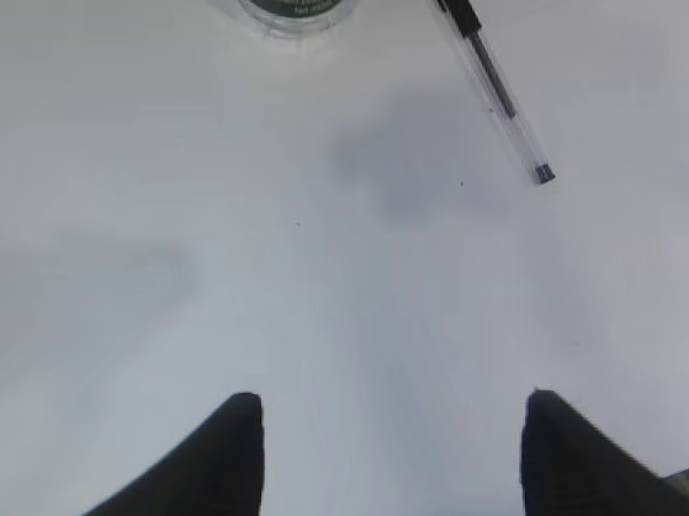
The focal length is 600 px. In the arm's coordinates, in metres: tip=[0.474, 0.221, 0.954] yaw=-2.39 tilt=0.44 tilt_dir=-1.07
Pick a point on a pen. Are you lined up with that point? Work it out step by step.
Pen: at (471, 33)
Going straight down, the gripper lands at: (344, 361)
Error right in the image ≈ 0.059 m
Error up in the image ≈ 0.163 m
Image right, in the arm's axes = (cos(yaw), sin(yaw)) = (cos(-2.39), sin(-2.39)) = (-0.731, -0.683)
Image up, in the arm's axes = (-sin(yaw), cos(yaw)) = (0.683, -0.731)
Move = error right · image right + error up · image up = 0.059 · (-0.731, -0.683) + 0.163 · (0.683, -0.731) = (0.068, -0.159) m
New position = tip + move = (0.474, 0.221) + (0.068, -0.159) = (0.542, 0.062) m
Distance to move = √(0.068² + (-0.159)²) = 0.173 m
Lined up (within 0.02 m)? 0.173 ≥ 0.02, so no
